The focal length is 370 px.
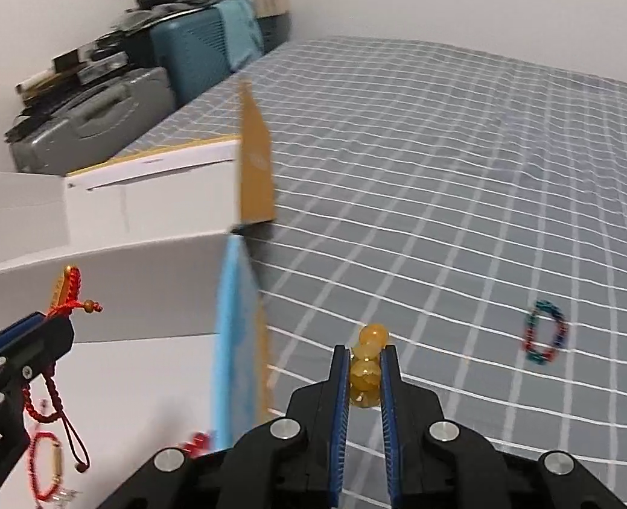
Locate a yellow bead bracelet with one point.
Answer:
(368, 360)

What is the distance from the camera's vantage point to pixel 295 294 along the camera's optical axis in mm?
379

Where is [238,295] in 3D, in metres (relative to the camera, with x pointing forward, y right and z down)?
(0.246, -0.051, 0.027)

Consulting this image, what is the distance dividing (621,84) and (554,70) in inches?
8.49

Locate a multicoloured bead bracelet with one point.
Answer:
[544,333]

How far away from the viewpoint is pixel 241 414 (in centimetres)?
20.3

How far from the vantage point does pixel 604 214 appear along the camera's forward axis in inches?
17.13

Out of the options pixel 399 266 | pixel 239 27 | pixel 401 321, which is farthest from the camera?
pixel 239 27

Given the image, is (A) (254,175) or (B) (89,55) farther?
(B) (89,55)

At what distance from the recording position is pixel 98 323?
0.333m

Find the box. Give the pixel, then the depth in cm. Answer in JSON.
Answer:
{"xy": [117, 260], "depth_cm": 28.0}

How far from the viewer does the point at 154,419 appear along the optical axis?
28.8 centimetres

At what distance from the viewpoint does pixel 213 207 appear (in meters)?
0.494

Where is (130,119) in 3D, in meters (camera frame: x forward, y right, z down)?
(0.829, -0.481, -0.344)

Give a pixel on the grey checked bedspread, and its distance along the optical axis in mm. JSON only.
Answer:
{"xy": [480, 212], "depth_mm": 461}

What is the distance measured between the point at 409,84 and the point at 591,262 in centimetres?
63.3

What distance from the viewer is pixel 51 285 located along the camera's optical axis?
0.962ft

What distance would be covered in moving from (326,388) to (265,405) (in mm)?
208

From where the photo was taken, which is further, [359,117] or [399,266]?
[359,117]

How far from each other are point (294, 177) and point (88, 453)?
471mm

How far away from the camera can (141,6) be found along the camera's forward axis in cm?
86.0
